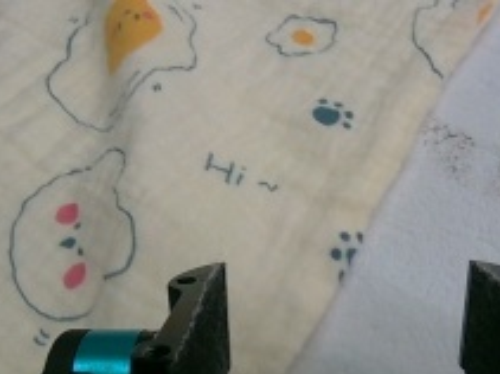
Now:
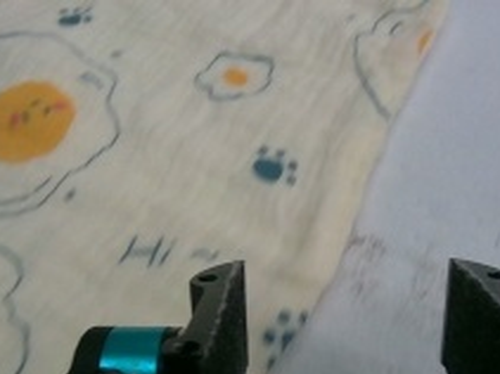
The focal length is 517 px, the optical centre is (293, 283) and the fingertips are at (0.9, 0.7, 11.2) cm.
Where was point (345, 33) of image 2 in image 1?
[407, 5]
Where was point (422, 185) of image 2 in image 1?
out of view
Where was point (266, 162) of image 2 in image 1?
[325, 109]
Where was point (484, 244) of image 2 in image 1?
out of view
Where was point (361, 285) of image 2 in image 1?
[455, 167]
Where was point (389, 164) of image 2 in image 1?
[468, 87]
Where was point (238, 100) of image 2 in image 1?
[303, 57]
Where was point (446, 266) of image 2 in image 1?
out of view
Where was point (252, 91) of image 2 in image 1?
[317, 49]
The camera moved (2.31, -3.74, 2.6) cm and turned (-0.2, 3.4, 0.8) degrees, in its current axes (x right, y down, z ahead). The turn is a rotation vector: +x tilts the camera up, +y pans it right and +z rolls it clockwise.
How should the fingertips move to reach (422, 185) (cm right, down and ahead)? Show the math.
Same point in image 1: out of view, so can't triangulate
Depth ≈ 16.2 cm
Right of the camera = (x - centre x) * depth / focal length = (422 - 293) * 16.2 / 517 = 4.0 cm
Down from the camera = (y - centre y) * depth / focal length = (185 - 283) * 16.2 / 517 = -3.1 cm
Offset = (right, down, depth) - fingertips = (4.0, -3.1, 16.2) - (0.9, 0.7, 11.2) = (3.1, -3.8, 5.0) cm
Between the fingers? no
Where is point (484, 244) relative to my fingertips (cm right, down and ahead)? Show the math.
Same point in image 1: out of view, so can't triangulate
Depth ≈ 15.0 cm
Right of the camera = (x - centre x) * depth / focal length = (484 - 293) * 15.0 / 517 = 5.5 cm
Down from the camera = (y - centre y) * depth / focal length = (244 - 283) * 15.0 / 517 = -1.1 cm
Offset = (right, down, depth) - fingertips = (5.5, -1.1, 15.0) - (0.9, 0.7, 11.2) = (4.6, -1.8, 3.8) cm
Between the fingers? no
